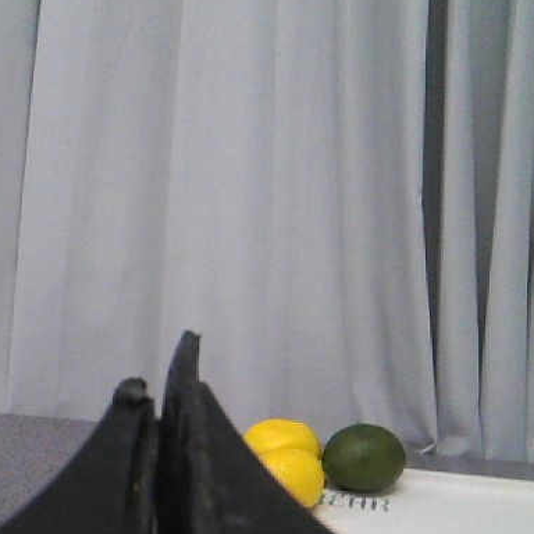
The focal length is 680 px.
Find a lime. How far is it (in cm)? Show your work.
Pixel: (366, 456)
Endpoints: (323, 457), (405, 457)
Span in the image = 405 - 323 = 82 px
Physical span ~ 7.9 cm
Distance = focal length * physical span / span in the image = 680 * 7.9 / 82 = 65.5 cm
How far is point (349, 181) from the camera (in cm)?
79.8
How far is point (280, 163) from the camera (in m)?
0.803
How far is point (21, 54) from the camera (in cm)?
80.2
